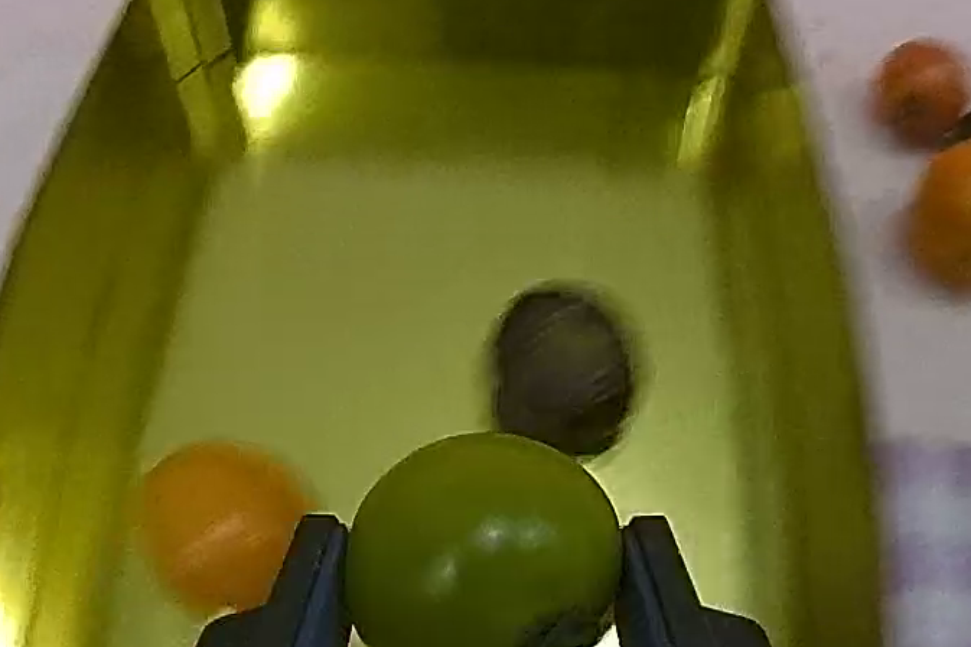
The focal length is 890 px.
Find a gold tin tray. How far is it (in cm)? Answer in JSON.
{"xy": [318, 156], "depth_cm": 25.0}
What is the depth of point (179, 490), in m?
0.168
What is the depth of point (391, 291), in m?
0.228
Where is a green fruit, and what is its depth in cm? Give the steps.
Position in the image: (486, 540)
Edges: (346, 566), (619, 566)
Apparent size = 619 - 346 = 273 px
Physical size ≈ 3.5 cm
Depth = focal length × physical size / apparent size = 890 × 3.5 / 273 = 11.4 cm
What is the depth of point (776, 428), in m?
0.208
